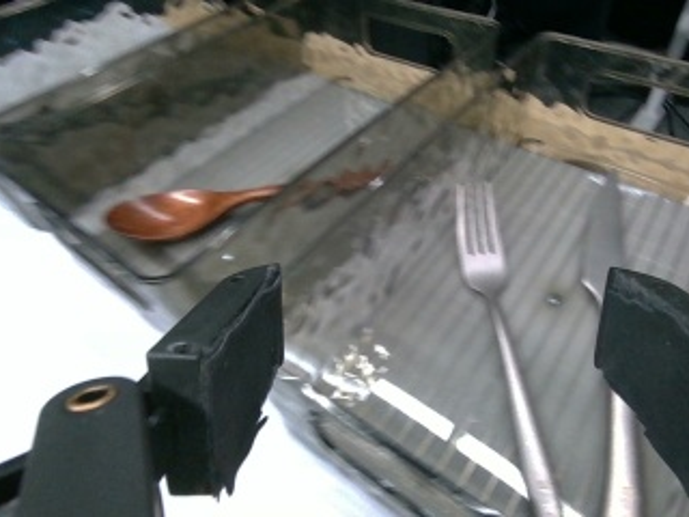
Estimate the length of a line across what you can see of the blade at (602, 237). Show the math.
True size ~ 1.9 cm
Edges: (587, 236), (621, 239)
Size in pixels = sqrt((621 - 587)**2 + (239 - 236)**2) = 34 px
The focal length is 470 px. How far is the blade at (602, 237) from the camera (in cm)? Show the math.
Distance = focal length * true size / size in pixels = 470 * 1.9 / 34 = 26.3 cm
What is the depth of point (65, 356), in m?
0.238
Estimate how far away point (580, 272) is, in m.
0.254
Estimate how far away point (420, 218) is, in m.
0.248
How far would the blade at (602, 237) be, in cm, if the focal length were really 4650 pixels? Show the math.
Distance = focal length * true size / size in pixels = 4650 * 1.9 / 34 = 259.9 cm
